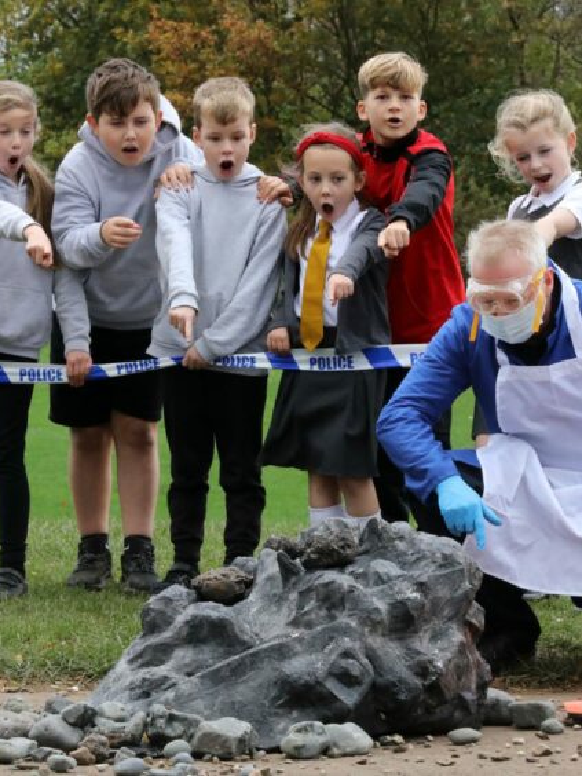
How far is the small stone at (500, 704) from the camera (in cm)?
577.0
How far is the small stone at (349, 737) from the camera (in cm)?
529.3
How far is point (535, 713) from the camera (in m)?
5.715
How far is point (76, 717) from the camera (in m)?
5.352
